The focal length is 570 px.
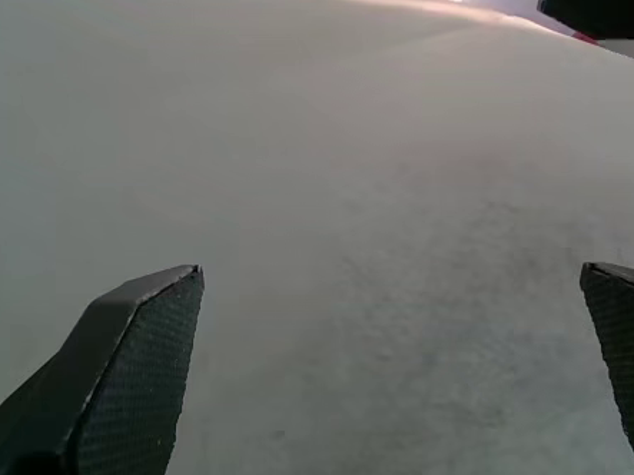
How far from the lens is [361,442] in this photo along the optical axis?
16.2cm

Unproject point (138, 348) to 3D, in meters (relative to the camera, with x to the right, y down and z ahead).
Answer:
(-0.023, 0.015, 0.074)

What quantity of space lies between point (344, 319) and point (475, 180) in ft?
0.42

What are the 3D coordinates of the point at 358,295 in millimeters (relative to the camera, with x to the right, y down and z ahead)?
(16, 22, 213)

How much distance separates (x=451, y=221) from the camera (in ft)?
0.85

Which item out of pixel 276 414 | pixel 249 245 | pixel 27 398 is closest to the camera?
pixel 27 398

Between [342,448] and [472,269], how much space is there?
105 millimetres

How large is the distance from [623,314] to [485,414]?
9.6 cm

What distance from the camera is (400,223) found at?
0.25 metres

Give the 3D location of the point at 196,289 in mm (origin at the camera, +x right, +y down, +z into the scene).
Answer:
(-22, 9, 102)

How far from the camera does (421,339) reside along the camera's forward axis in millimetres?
198

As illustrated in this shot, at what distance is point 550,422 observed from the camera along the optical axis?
0.17 meters

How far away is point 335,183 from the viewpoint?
27.3 cm

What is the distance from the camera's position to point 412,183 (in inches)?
11.09

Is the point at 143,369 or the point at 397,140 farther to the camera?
the point at 397,140

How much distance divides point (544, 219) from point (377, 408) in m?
0.14

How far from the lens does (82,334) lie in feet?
0.24

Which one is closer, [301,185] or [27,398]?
[27,398]

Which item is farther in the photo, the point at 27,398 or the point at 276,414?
the point at 276,414

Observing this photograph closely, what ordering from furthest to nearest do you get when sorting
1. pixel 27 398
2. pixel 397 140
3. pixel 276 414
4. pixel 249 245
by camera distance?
pixel 397 140 → pixel 249 245 → pixel 276 414 → pixel 27 398

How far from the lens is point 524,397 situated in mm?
181

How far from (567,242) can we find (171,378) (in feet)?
0.72

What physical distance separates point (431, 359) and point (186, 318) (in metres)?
0.12
